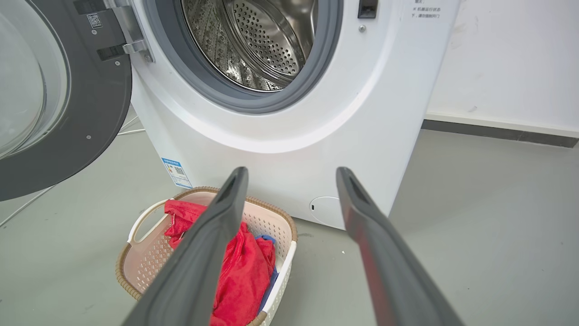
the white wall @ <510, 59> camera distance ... 26 in
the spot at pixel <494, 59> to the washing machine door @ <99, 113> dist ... 42 in
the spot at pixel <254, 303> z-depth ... 14 in
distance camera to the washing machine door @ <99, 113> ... 16 in
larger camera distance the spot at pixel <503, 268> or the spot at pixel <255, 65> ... the spot at pixel <255, 65>
